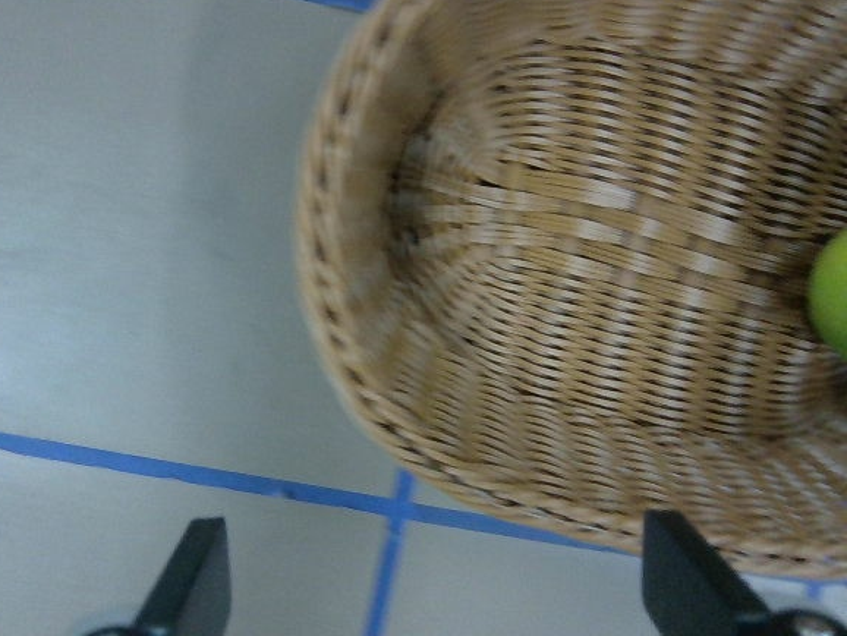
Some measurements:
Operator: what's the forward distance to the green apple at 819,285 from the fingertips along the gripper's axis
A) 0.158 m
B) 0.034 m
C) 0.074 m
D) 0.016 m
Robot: A
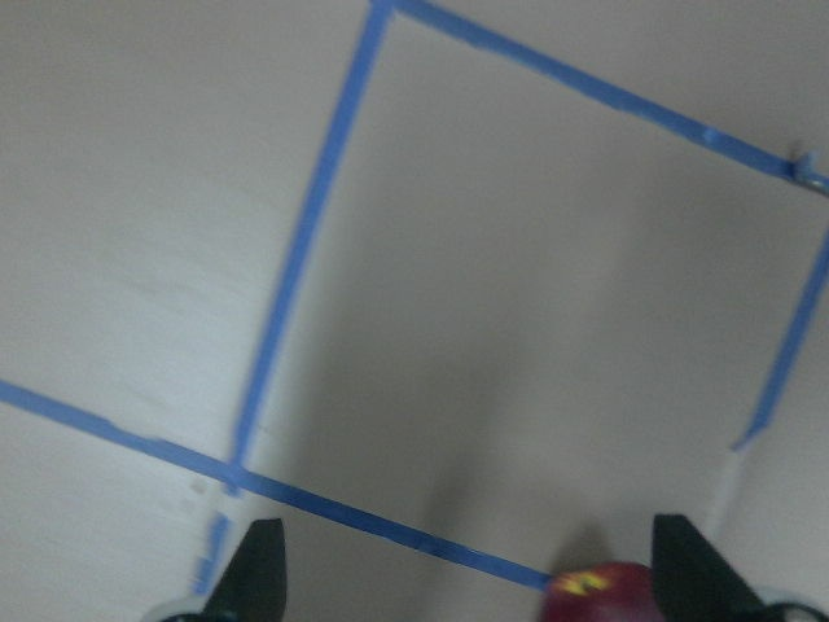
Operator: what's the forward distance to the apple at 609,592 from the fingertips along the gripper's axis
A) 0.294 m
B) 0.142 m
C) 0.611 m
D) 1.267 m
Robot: B
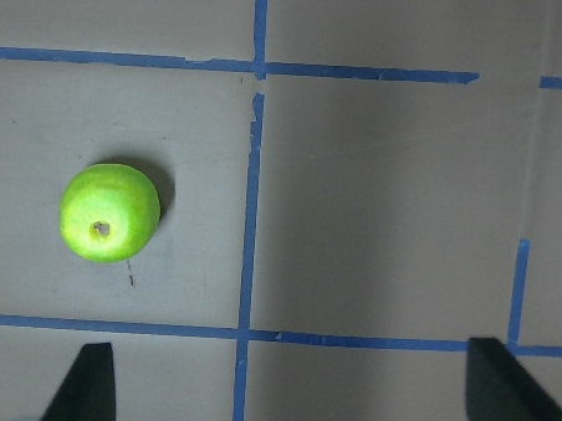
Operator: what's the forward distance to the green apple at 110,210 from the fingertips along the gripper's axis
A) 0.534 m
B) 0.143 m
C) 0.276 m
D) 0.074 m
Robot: C
